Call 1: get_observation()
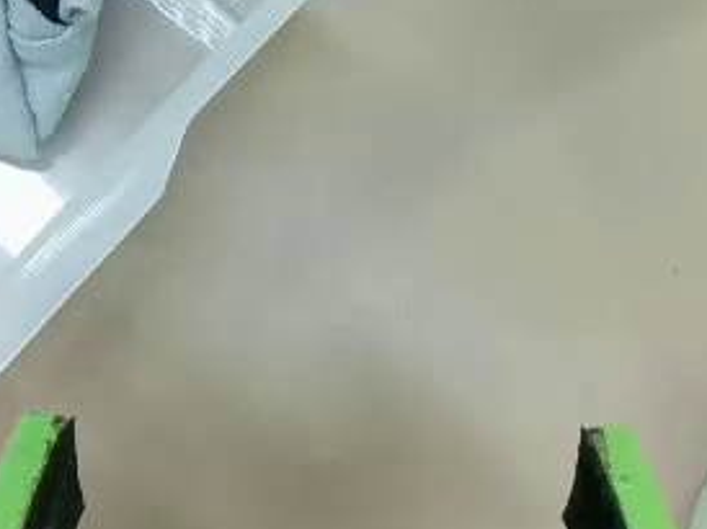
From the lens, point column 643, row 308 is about 0.28 metres away.
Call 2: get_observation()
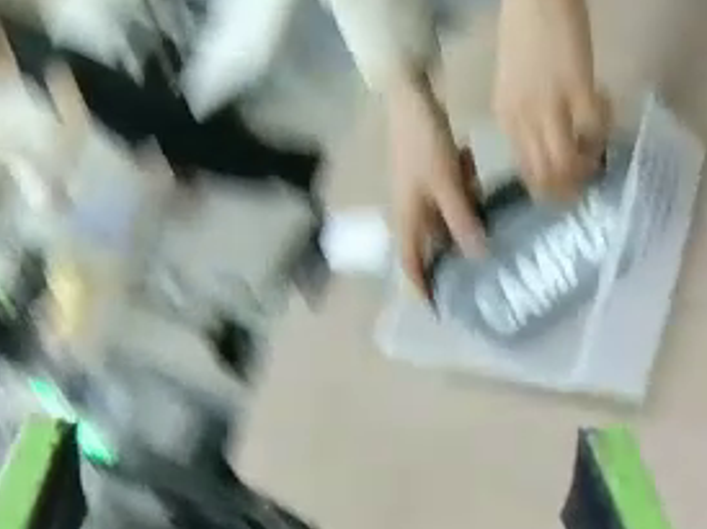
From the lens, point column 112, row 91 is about 2.54 metres away.
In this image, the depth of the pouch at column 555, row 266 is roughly 0.76 metres.
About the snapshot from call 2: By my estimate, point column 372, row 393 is 0.98 metres from the camera.
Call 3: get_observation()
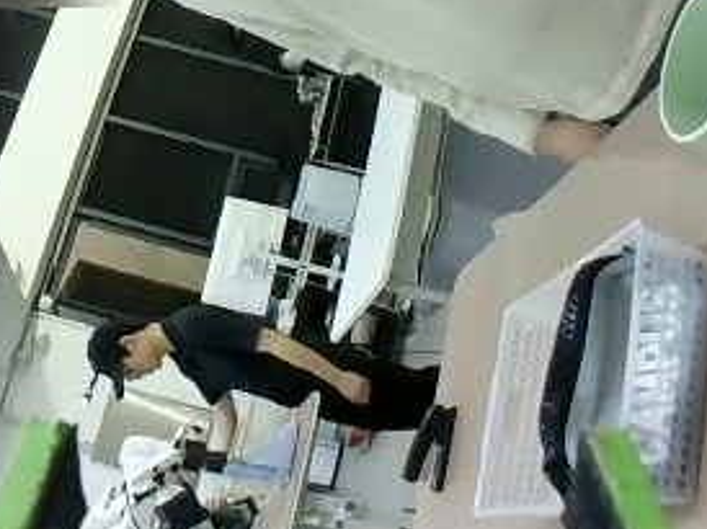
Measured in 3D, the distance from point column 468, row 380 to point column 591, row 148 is 0.37 metres.
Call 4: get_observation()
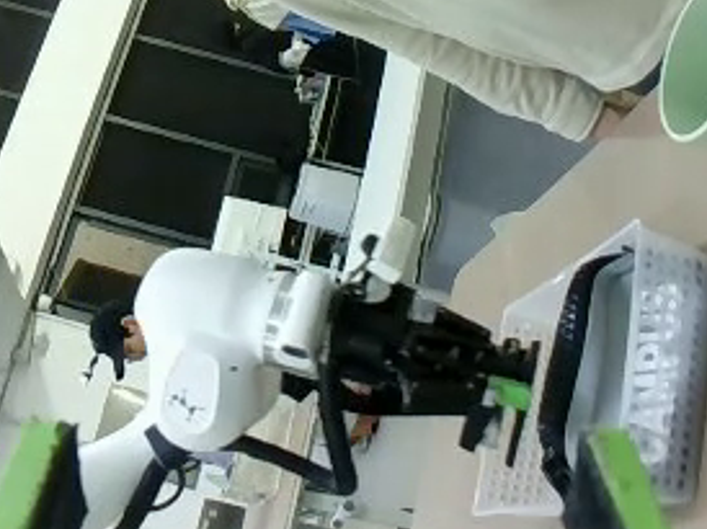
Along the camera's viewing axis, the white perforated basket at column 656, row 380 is 0.65 metres out.
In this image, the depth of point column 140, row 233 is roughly 5.79 metres.
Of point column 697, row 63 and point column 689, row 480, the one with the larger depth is point column 689, row 480.
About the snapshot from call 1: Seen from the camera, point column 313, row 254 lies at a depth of 0.26 metres.
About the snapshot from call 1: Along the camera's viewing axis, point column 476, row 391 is 0.27 metres out.
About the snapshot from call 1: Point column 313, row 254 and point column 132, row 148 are 0.09 metres apart.
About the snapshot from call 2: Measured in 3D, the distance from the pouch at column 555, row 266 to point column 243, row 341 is 2.44 metres.
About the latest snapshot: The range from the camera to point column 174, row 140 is 5.75 metres.
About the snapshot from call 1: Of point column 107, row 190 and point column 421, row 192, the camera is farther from point column 421, row 192.
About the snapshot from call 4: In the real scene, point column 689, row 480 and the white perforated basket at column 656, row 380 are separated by 0.08 metres, point to point.
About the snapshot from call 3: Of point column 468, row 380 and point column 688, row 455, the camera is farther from point column 468, row 380.
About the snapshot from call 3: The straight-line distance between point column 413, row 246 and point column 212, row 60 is 3.87 metres.
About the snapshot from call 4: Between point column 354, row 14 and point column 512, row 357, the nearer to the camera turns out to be point column 512, row 357.
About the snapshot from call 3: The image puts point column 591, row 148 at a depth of 1.05 metres.
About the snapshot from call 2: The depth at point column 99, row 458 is 2.31 metres.
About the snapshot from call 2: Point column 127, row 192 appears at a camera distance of 2.51 metres.
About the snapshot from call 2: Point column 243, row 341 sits 3.12 metres from the camera.
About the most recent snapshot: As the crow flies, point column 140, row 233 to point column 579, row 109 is 5.04 metres.
